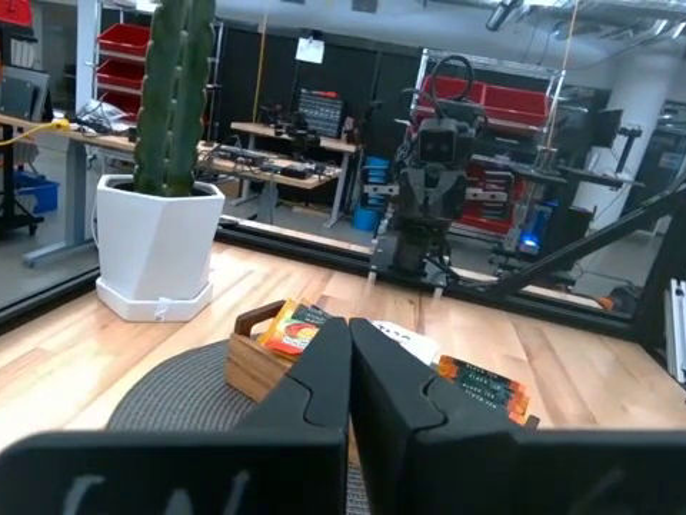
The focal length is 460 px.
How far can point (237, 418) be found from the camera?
367 mm

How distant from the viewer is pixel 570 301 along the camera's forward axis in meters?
0.807

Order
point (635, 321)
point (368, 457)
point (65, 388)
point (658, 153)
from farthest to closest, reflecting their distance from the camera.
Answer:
point (658, 153)
point (635, 321)
point (65, 388)
point (368, 457)

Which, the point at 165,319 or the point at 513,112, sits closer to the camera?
the point at 165,319

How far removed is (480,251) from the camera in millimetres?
4529

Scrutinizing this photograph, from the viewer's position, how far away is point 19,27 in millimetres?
2444

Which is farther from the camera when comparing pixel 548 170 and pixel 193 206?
pixel 548 170

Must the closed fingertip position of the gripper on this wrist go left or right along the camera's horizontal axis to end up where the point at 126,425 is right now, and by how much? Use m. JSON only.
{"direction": "left", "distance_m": 0.163}

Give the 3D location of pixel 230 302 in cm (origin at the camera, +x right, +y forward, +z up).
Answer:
(-14.3, 57.6, -5.7)

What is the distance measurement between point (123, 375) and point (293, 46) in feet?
16.568

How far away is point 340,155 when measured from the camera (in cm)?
468.5

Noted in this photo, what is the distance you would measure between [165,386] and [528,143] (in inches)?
176.60

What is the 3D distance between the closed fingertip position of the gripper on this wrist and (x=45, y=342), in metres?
0.416

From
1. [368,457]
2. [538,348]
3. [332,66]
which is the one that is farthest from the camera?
[332,66]

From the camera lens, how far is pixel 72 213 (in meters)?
2.673

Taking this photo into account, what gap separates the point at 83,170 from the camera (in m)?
2.588

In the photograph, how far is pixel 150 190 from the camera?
475 millimetres

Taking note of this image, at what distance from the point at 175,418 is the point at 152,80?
317mm

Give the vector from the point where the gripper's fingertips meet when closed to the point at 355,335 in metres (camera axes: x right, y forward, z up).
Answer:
(0.001, -0.015, 0.004)

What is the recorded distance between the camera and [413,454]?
6.1 cm

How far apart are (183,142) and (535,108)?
4.526 metres

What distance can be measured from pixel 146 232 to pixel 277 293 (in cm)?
22.4

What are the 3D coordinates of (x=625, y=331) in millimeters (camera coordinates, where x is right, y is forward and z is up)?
(429, 736, -113)

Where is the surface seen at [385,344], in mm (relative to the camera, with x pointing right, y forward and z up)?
(8, 90, -17)

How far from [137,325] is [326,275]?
0.330 m

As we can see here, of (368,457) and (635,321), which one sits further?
(635,321)

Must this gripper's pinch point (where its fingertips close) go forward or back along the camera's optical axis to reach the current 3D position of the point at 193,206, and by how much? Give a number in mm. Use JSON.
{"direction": "forward", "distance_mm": 356}
